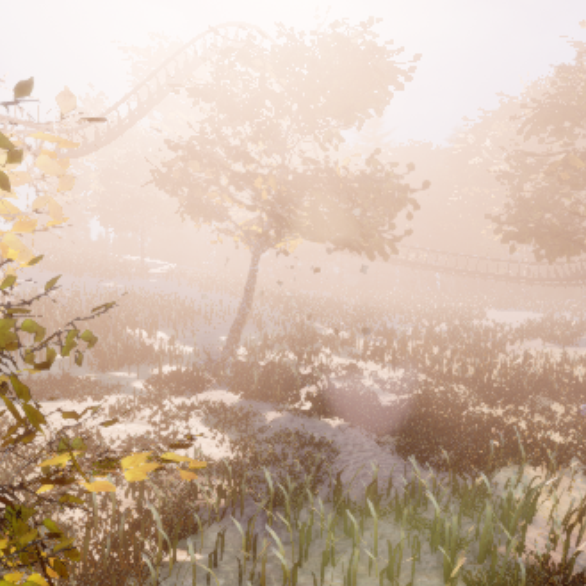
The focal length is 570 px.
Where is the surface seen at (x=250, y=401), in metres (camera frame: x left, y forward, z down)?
(1.49, 21.10, 3.99)

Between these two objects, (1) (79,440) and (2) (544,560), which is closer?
(1) (79,440)

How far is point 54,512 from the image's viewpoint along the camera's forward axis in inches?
462

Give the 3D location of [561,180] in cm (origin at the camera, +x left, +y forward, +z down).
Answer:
(-1436, 2917, -597)

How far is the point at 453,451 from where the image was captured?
16497 mm

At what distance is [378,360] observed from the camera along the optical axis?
30232mm

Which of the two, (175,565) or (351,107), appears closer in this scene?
(175,565)

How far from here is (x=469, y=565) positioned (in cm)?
981

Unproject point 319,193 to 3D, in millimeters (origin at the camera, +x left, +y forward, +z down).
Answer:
(-1108, 21992, -3841)

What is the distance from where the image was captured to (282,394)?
849 inches

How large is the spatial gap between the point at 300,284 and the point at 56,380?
5332 cm

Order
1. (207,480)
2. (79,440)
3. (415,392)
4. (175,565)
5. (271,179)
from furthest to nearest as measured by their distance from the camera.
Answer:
(415,392) → (271,179) → (207,480) → (175,565) → (79,440)

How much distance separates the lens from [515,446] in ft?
55.5

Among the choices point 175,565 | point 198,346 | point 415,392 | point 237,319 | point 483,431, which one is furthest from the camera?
point 198,346

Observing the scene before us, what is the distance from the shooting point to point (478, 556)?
989cm

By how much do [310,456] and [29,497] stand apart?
22.4 feet

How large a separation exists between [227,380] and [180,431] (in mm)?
5979

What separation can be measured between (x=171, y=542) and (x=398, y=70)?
72.9 feet

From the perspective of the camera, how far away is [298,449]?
1573 centimetres

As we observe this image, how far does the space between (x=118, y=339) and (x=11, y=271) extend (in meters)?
24.6

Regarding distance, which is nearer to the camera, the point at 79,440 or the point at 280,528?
the point at 79,440

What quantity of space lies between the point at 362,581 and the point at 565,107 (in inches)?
1125

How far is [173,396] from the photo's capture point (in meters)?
21.1
